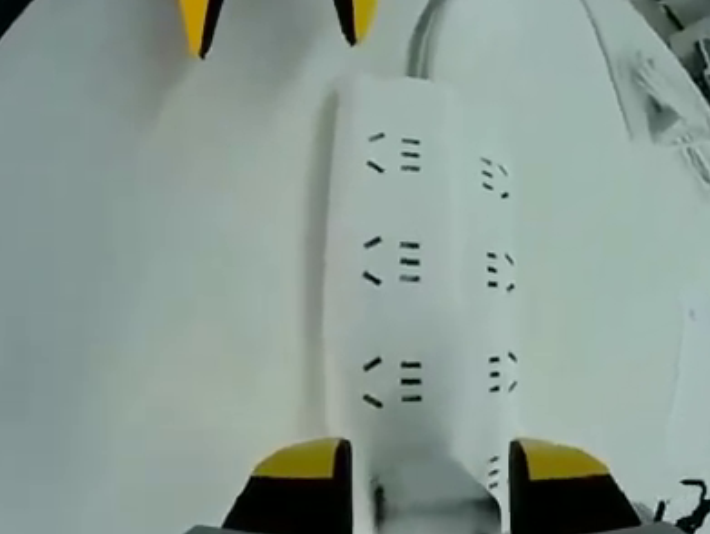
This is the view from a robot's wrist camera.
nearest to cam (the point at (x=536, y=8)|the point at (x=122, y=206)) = the point at (x=122, y=206)
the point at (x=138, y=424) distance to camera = 12.9 cm
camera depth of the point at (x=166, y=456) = 13.0 cm
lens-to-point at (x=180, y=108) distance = 15.5 cm
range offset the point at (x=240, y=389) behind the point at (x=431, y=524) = 6.2 cm
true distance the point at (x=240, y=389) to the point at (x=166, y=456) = 4.5 cm
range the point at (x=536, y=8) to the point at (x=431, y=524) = 38.0 cm
